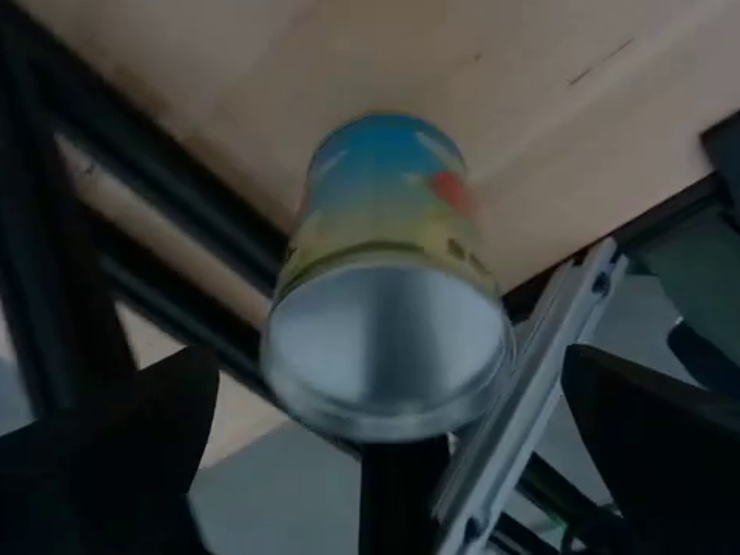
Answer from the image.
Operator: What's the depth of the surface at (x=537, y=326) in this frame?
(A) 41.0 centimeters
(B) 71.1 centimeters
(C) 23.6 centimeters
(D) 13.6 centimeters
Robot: (C) 23.6 centimeters
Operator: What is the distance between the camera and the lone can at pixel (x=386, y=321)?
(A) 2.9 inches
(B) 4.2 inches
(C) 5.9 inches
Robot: (C) 5.9 inches
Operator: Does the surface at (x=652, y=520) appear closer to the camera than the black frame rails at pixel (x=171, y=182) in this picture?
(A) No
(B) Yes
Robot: (B) Yes
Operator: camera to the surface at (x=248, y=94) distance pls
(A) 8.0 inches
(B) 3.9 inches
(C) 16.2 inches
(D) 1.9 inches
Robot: (A) 8.0 inches
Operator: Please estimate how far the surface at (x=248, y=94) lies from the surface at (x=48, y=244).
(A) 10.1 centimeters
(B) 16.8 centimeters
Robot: (A) 10.1 centimeters
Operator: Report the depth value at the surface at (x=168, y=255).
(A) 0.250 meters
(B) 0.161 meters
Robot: (A) 0.250 meters
